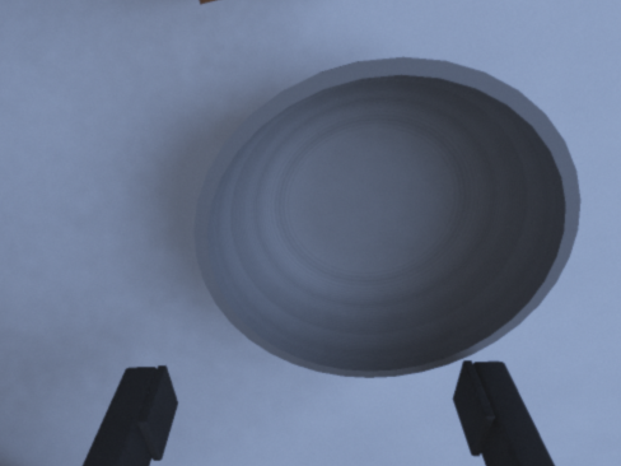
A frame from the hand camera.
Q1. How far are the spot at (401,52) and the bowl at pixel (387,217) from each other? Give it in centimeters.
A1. Approximately 4.3 cm.

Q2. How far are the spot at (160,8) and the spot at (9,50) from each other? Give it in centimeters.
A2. Approximately 3.9 cm.

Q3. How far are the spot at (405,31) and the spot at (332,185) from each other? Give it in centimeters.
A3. Approximately 4.1 cm.

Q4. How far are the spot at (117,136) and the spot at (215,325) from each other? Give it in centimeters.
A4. Approximately 7.2 cm.

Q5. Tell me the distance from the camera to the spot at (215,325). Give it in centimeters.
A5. Approximately 14.7 cm.

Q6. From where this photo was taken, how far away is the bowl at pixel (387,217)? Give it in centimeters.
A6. Approximately 11.7 cm.

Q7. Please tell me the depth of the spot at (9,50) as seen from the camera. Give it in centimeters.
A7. Approximately 9.8 cm.

